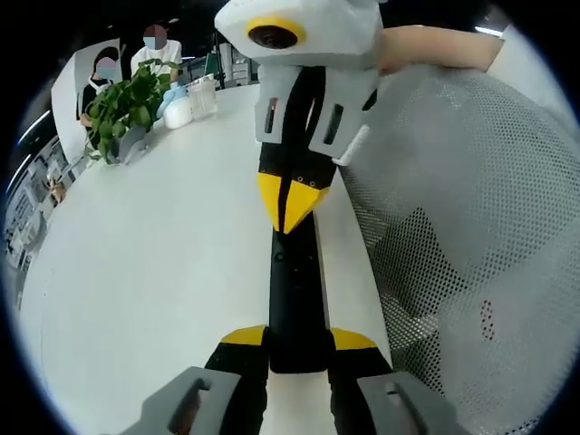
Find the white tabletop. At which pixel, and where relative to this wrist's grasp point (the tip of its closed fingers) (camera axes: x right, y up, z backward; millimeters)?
(155,263), offset (-146, 21, -29)

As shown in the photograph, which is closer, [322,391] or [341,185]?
[322,391]

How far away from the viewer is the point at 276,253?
149mm

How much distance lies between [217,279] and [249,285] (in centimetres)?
2.9

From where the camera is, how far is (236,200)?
0.680 ft

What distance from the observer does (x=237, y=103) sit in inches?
22.07

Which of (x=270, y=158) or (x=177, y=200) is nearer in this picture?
(x=270, y=158)

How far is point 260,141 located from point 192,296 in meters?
0.134

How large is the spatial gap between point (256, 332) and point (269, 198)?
9.1cm

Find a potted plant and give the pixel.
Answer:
(122, 103)

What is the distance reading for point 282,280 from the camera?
13.4 centimetres

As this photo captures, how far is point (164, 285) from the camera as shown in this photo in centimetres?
13.9

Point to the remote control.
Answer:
(296, 300)

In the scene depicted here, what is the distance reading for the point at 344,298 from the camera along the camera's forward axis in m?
0.139

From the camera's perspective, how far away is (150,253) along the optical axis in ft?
0.525

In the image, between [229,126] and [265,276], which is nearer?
[265,276]

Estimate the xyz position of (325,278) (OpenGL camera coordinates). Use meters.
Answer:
(0.020, -0.035, -0.150)

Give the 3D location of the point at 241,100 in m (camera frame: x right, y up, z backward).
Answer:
(-0.238, 0.543, -0.606)

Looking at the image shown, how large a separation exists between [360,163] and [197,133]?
0.391 meters

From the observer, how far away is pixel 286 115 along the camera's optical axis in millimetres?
110
